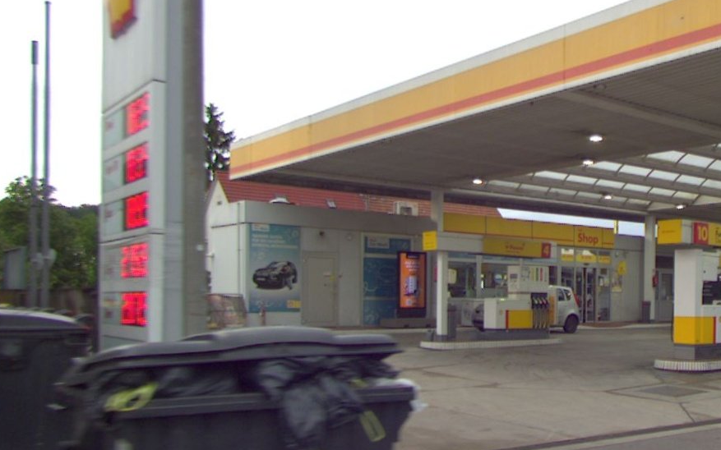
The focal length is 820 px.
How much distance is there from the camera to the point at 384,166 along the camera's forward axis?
77.6ft

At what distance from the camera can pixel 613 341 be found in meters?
21.8

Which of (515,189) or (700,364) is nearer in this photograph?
(700,364)

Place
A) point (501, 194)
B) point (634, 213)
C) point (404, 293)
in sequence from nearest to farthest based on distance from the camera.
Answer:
point (404, 293), point (501, 194), point (634, 213)

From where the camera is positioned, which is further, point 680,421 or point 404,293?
point 404,293

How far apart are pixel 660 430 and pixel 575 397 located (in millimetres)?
2807

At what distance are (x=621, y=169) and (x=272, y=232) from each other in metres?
10.8

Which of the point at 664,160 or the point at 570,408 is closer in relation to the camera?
the point at 570,408

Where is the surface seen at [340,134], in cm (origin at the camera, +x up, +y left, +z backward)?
(205, 39, -1992)

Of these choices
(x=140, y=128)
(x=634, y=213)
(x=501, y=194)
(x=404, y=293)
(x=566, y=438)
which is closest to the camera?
(x=140, y=128)

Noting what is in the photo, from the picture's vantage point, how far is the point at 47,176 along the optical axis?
31.8 ft

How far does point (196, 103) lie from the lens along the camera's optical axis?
738 centimetres

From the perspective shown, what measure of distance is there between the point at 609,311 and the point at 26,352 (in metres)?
28.5

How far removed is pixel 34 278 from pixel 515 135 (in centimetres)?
1167

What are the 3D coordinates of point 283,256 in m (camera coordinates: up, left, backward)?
(-0.93, 2.18, -24.72)

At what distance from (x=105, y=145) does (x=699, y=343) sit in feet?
38.9

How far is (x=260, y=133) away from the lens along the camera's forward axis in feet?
78.2

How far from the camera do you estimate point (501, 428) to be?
944 centimetres

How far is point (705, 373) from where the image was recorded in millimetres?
14494

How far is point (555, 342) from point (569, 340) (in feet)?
2.48

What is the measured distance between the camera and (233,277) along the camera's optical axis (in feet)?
81.2

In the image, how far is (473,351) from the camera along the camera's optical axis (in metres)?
18.7

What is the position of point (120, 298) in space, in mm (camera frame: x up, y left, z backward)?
(-6615, 21355, -78822)
